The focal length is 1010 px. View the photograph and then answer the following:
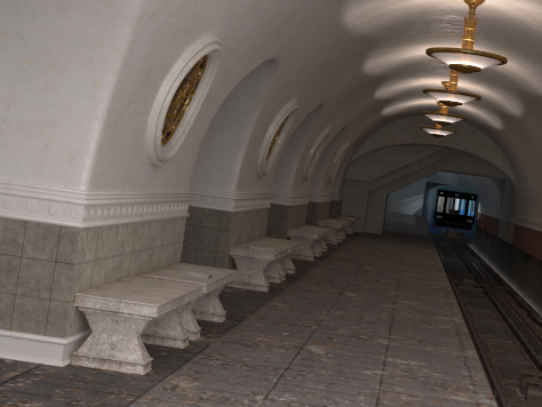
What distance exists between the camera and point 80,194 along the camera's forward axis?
7313mm

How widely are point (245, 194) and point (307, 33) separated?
300 cm

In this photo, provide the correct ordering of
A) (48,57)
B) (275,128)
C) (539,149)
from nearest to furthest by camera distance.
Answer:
1. (48,57)
2. (275,128)
3. (539,149)

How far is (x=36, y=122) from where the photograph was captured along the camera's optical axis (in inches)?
289

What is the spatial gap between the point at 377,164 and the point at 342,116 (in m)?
11.2

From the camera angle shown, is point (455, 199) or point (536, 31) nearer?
point (536, 31)

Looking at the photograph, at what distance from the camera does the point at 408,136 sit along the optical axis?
31.3m

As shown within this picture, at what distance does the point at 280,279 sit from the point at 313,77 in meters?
2.95

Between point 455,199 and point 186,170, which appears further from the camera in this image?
point 455,199

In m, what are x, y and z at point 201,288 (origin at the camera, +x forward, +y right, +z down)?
(8.98, -0.59, 0.73)

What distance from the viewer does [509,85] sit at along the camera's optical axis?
62.3ft

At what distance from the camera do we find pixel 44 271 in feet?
24.1

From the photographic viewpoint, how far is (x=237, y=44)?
9695mm

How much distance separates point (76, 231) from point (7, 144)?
80 cm

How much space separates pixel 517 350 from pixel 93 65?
13636 mm

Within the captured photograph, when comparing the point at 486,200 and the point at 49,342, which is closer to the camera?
the point at 49,342

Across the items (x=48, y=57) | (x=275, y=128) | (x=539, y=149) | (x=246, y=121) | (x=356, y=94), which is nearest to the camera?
(x=48, y=57)

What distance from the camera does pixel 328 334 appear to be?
10314 millimetres

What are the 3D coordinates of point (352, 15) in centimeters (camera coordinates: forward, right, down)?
(1219, 99, -229)

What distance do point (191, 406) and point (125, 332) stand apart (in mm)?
1053

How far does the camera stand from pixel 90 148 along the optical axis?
730 centimetres

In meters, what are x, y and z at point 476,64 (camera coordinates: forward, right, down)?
(11.96, 2.46, -1.67)

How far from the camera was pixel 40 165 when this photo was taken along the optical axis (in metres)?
7.36
